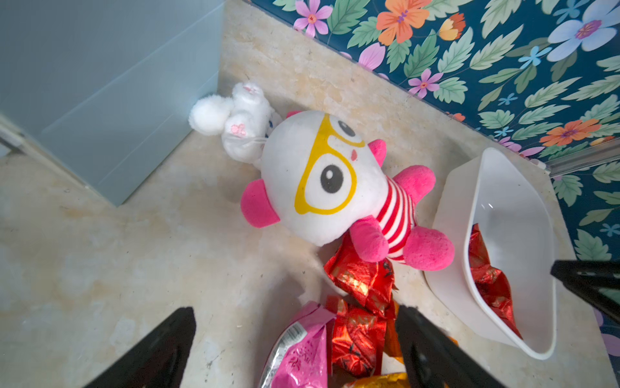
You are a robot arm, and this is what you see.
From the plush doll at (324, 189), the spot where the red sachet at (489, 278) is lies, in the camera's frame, 0.23 m right, 0.11 m down and 0.12 m forward.
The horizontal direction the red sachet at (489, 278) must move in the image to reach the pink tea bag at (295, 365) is left.
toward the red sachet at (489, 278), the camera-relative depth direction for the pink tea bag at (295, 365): farther
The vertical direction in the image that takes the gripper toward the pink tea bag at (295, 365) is down.
